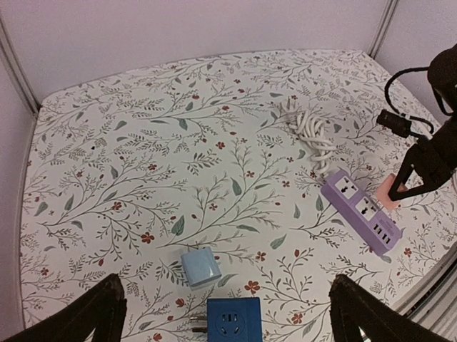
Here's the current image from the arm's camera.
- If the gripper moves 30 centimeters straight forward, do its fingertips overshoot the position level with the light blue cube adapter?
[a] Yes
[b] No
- [a] Yes
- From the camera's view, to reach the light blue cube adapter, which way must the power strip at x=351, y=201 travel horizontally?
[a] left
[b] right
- [a] left
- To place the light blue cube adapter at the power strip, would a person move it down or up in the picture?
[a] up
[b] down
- [a] up
